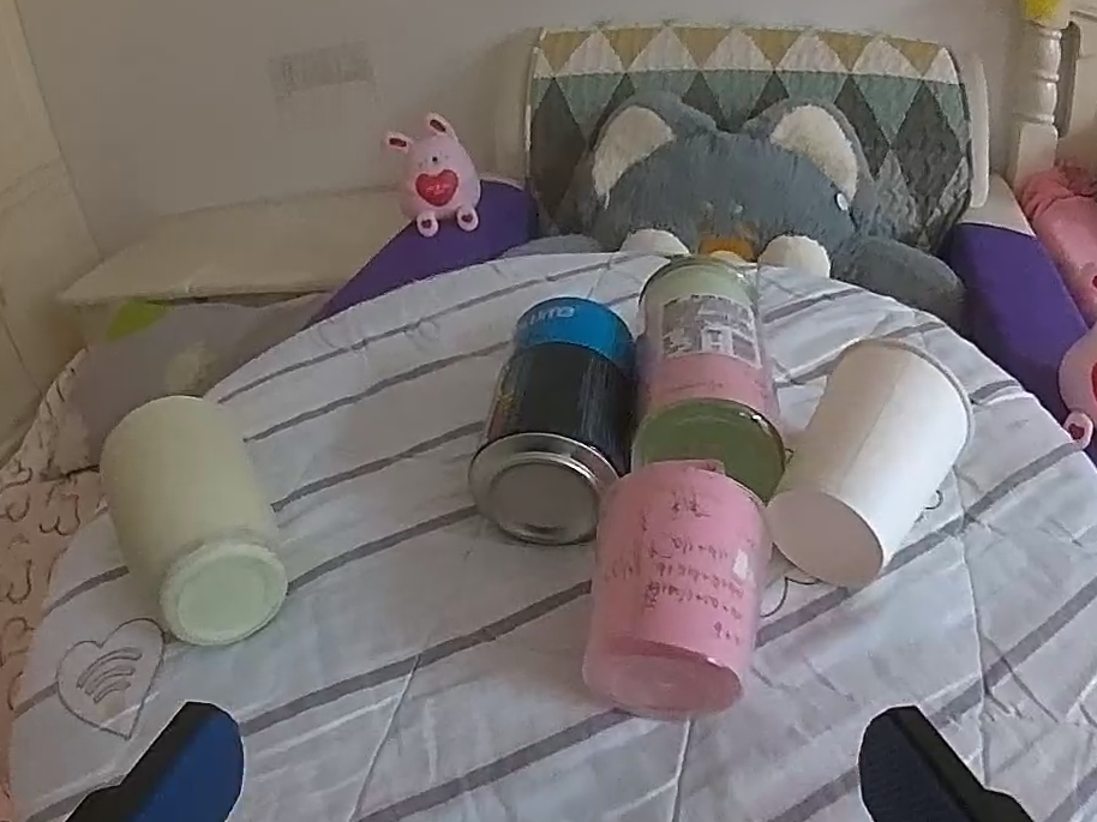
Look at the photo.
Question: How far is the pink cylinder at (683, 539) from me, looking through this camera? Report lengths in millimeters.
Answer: 237mm.

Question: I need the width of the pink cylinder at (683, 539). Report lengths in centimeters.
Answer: 5.6cm.

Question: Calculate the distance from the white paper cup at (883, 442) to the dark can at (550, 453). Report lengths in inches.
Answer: 5.2in.

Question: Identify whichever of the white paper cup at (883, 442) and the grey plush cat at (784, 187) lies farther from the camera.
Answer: The grey plush cat.

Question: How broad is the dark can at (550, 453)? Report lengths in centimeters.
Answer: 6.0cm.

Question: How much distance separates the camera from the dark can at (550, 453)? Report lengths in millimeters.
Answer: 293mm.

